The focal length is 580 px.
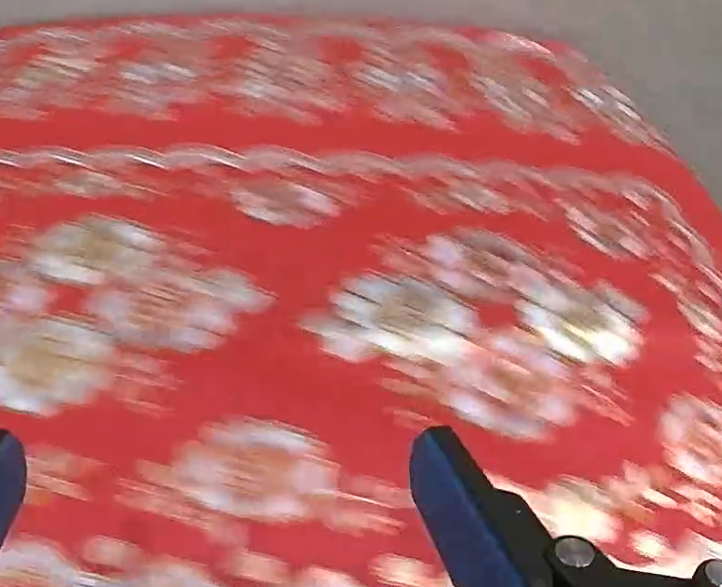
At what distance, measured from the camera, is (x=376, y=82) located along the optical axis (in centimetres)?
45.5

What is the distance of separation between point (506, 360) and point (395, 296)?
6.2 cm

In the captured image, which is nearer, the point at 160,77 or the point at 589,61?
the point at 160,77

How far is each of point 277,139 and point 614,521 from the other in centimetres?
30.0

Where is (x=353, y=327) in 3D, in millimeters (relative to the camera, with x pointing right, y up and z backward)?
(-3, -15, -259)

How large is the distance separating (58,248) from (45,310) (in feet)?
0.151

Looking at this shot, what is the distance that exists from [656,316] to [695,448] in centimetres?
8.2

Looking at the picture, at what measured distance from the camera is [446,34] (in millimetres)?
567

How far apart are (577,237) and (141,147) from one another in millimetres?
281

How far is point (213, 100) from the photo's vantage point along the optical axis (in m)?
0.405

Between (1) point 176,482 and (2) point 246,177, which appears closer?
(1) point 176,482

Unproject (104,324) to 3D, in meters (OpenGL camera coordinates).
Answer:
(-0.114, -0.014, -0.239)

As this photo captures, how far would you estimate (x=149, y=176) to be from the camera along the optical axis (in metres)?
0.325

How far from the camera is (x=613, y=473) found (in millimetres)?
218

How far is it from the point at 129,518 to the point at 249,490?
1.74 inches

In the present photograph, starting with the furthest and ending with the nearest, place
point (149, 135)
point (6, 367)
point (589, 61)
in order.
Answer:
point (589, 61) → point (149, 135) → point (6, 367)

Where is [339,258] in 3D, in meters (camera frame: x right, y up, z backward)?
(-0.011, 0.017, -0.291)

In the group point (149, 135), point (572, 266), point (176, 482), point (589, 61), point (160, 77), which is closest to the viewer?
point (176, 482)

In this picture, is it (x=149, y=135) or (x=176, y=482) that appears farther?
(x=149, y=135)

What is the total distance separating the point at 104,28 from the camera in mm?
521

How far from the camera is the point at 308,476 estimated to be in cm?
20.3

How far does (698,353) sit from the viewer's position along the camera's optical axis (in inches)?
10.70

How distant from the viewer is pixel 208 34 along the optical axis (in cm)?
51.1
